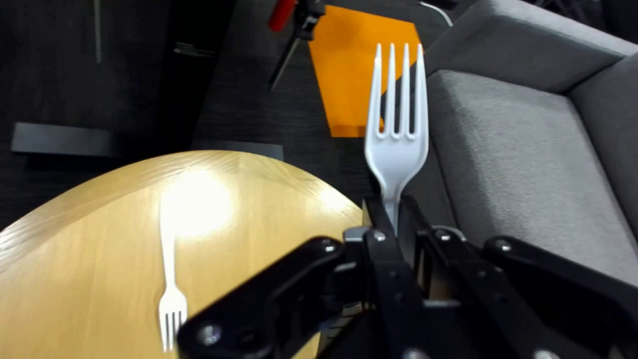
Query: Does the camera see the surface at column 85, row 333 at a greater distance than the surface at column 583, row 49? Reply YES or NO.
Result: NO
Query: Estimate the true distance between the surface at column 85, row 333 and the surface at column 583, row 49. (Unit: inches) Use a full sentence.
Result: A string stretched from the surface at column 85, row 333 to the surface at column 583, row 49 would measure 50.4 inches.
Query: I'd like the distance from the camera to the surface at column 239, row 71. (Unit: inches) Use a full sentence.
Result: The surface at column 239, row 71 appears at a camera distance of 49.4 inches.
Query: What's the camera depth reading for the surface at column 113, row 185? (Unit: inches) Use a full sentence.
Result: The depth of the surface at column 113, row 185 is 15.5 inches.
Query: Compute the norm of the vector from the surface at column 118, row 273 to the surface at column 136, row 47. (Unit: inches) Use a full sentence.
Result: The distance from the surface at column 118, row 273 to the surface at column 136, row 47 is 40.3 inches.
